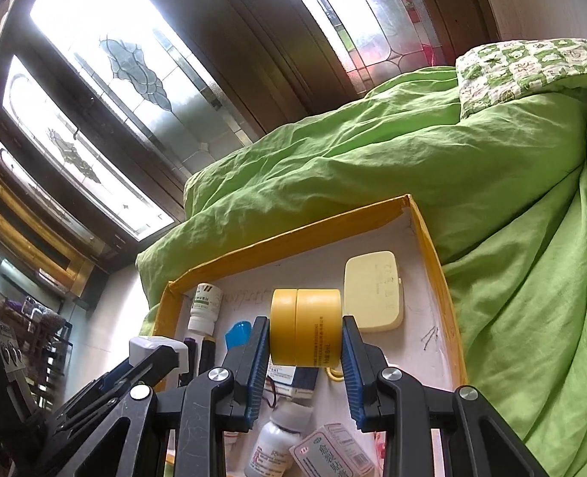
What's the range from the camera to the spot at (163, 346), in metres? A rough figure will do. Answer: 0.16 m
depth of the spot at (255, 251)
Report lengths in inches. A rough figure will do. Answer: 11 in
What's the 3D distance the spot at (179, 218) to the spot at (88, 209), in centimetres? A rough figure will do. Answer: 82 cm
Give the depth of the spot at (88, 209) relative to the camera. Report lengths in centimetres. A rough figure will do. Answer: 148 cm
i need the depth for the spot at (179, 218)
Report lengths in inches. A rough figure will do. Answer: 58 in
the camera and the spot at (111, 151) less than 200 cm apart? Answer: Yes
